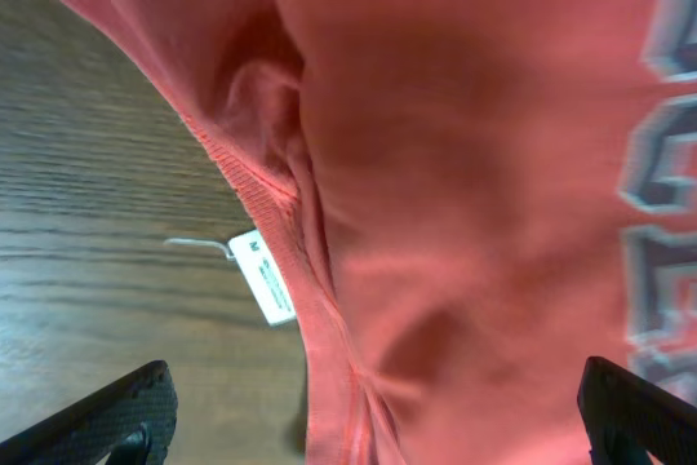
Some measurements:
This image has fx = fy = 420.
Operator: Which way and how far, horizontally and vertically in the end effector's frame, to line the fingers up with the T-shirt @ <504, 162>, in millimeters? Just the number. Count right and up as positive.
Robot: (34, 39)
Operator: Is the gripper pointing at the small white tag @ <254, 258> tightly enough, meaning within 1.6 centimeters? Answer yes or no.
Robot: No
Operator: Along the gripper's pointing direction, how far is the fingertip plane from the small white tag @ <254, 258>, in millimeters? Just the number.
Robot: 42
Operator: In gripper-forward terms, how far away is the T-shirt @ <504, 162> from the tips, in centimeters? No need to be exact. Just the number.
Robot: 4
